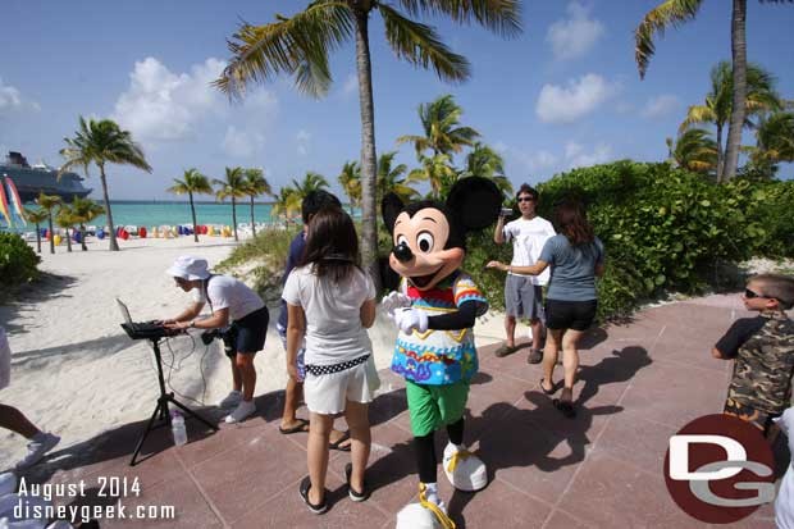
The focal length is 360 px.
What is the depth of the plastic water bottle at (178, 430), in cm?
296.7
